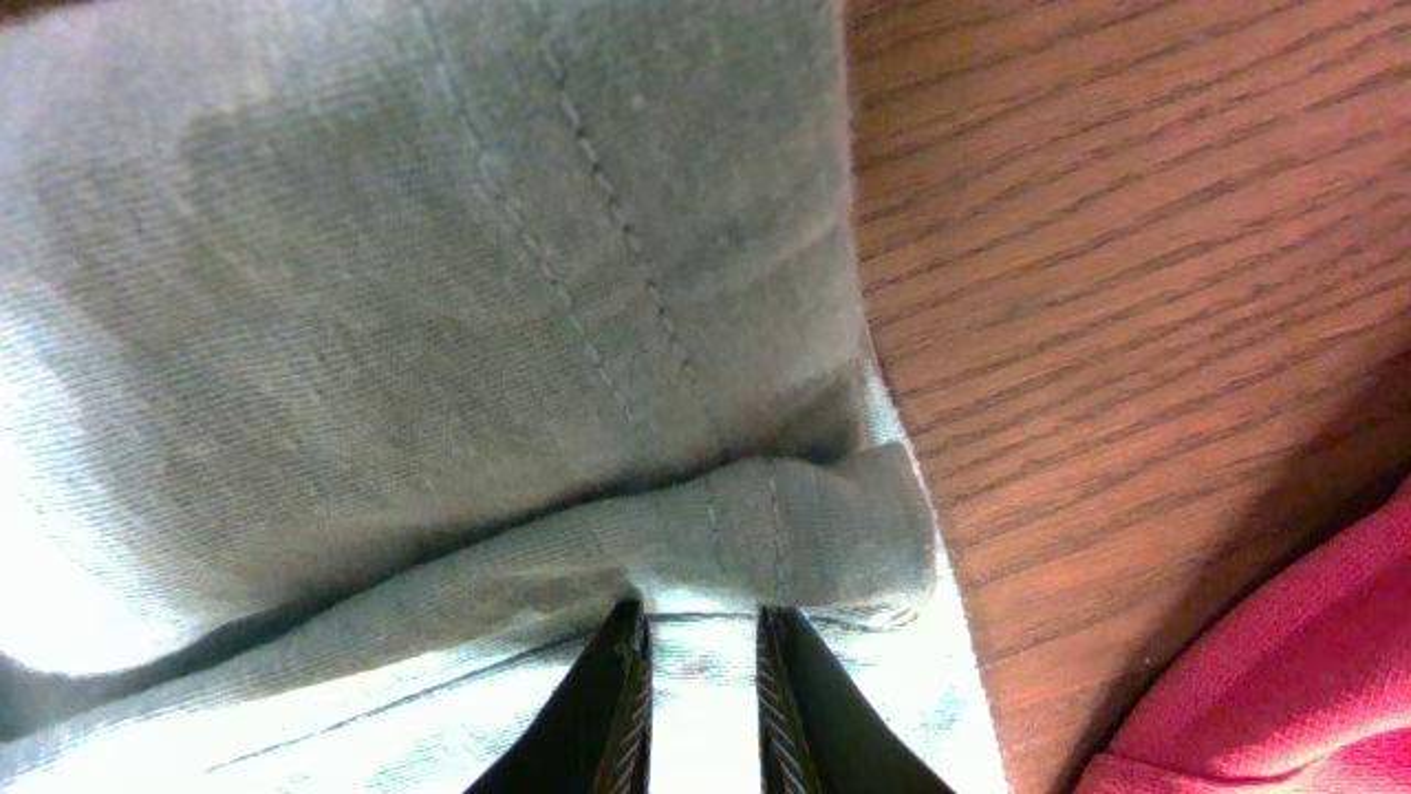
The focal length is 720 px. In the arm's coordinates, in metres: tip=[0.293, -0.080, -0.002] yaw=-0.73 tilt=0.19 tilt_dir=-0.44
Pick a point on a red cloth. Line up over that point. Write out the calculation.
Red cloth: pixel (1275, 713)
Where the gripper would land: (693, 640)
Error right in the picture ≈ 0.090 m
Error up in the picture ≈ -0.020 m
Picture right, in the arm's axes = (cos(yaw), sin(yaw)) = (cos(-0.73), sin(-0.73)) = (0.745, -0.667)
Picture up, in the arm's axes = (-sin(yaw), cos(yaw)) = (0.667, 0.745)
Move = error right * picture right + error up * picture up = 0.090 * (0.745, -0.667) + (-0.020) * (0.667, 0.745) = (0.054, -0.075) m
Target = tip + move = (0.293, -0.080) + (0.054, -0.075) = (0.347, -0.155) m
Distance to move = sqrt(0.054^2 + (-0.075)^2) = 0.092 m
Lined up already (within 0.02 m)? 0.092 >= 0.02, so no
